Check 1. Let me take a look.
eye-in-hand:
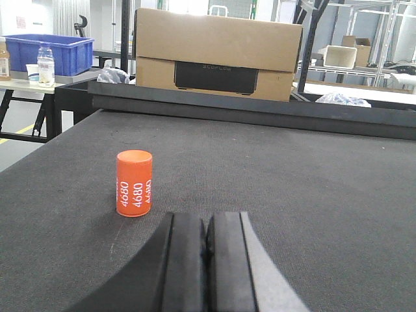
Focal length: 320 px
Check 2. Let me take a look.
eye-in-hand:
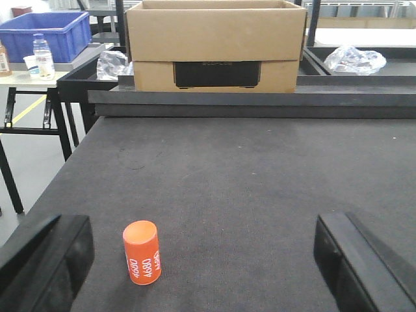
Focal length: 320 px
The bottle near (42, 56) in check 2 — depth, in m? 1.34 metres
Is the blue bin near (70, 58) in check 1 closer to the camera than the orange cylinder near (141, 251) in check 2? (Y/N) N
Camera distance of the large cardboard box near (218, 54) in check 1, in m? 0.92 metres
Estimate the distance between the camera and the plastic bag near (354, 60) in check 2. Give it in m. 1.58 metres
